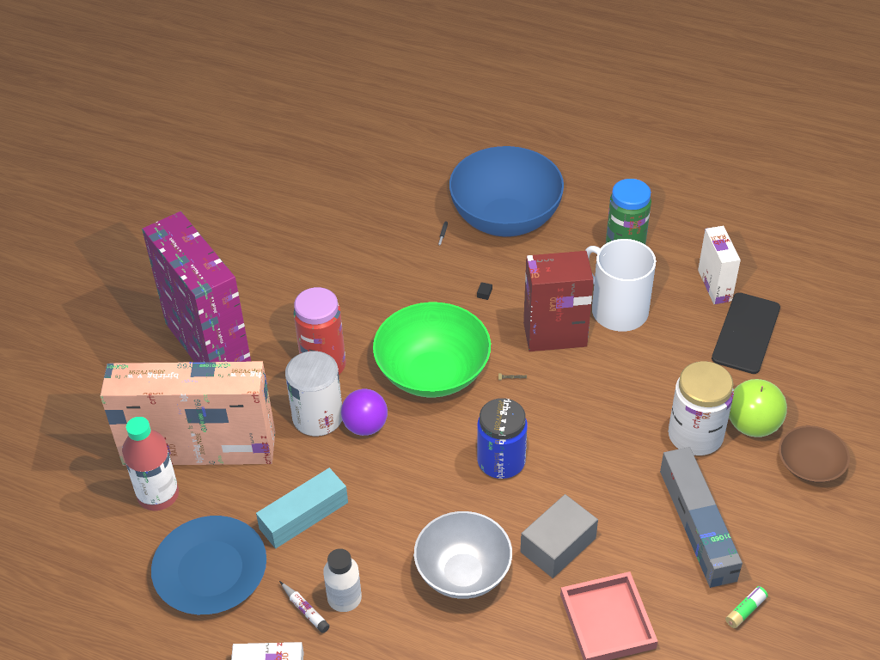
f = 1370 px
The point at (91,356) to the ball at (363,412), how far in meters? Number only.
0.46
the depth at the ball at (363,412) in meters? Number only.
1.93
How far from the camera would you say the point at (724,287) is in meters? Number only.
2.11
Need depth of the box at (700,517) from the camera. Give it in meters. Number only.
1.82
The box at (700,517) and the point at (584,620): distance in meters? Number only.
0.21
